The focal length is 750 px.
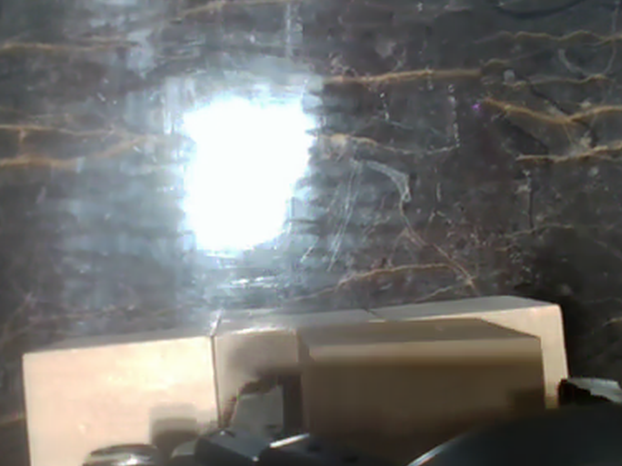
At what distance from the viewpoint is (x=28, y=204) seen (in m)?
0.296

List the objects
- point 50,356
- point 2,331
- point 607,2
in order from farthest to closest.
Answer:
point 607,2, point 2,331, point 50,356

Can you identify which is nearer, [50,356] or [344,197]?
[50,356]

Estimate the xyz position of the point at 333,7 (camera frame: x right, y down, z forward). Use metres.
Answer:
(0.009, -0.093, 0.309)

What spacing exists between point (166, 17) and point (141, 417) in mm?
160

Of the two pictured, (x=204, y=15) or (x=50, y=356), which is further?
(x=204, y=15)

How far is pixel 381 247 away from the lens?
12.12 inches

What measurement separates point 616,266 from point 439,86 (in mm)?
105

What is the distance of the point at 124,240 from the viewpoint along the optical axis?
0.981ft

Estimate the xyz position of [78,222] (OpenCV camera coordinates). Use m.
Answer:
(-0.093, -0.004, 0.297)

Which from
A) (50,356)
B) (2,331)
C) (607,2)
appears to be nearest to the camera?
(50,356)

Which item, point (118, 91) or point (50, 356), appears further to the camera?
point (118, 91)

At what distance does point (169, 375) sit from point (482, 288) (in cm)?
13.8

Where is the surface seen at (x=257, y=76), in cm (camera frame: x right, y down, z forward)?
(-2.2, -6.4, 30.5)

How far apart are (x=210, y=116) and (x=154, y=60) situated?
3.2 cm

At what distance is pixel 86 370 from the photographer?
0.239 metres

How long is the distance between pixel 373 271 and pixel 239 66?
0.329ft

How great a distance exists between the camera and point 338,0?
1.014ft

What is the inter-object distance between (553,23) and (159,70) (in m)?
0.164

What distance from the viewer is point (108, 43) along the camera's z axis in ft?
0.986

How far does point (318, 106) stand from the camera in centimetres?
30.7

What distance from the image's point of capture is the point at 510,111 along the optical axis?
12.36 inches

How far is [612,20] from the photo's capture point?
0.319 m
